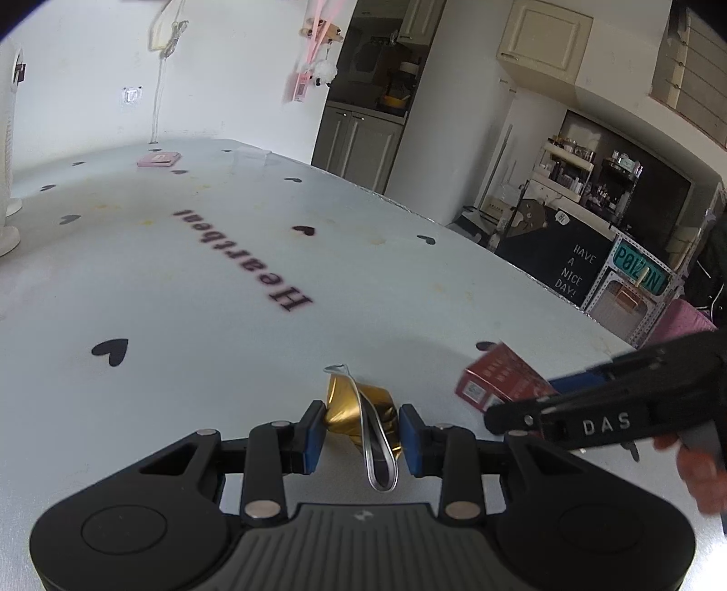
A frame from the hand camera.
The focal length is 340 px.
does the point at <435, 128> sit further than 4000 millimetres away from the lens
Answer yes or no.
no
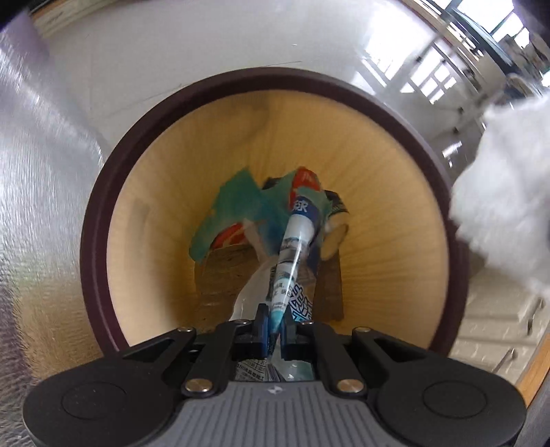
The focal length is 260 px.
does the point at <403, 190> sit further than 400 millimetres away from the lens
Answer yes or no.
no
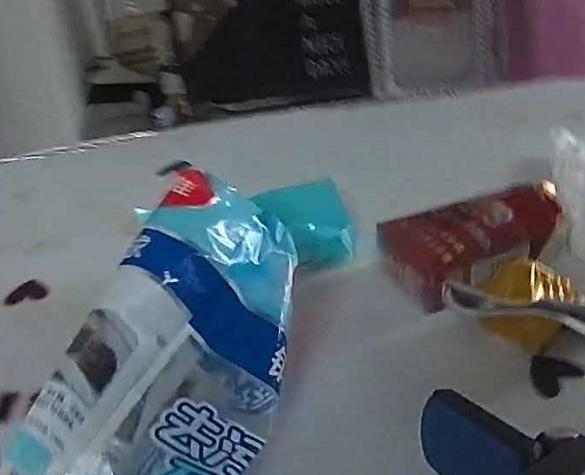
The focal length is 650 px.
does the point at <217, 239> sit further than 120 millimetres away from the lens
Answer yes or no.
yes
